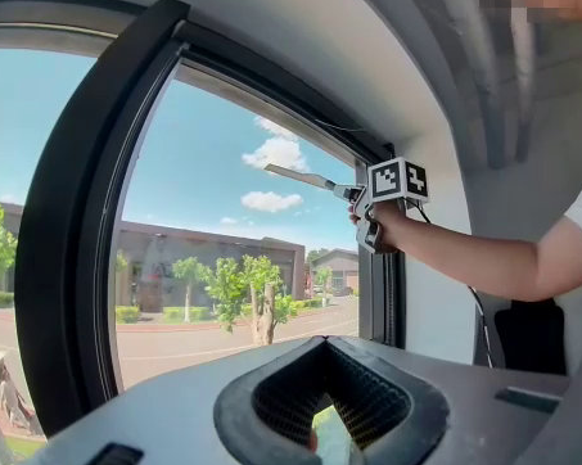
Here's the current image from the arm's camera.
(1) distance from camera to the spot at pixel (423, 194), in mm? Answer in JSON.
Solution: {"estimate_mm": 262}
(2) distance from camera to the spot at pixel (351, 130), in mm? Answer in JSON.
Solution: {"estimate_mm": 600}
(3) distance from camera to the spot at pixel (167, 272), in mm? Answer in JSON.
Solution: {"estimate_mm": 351}
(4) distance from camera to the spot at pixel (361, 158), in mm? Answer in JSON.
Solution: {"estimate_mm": 698}
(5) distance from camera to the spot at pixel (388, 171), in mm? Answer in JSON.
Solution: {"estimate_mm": 275}
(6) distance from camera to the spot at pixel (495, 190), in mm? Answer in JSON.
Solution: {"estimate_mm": 1029}
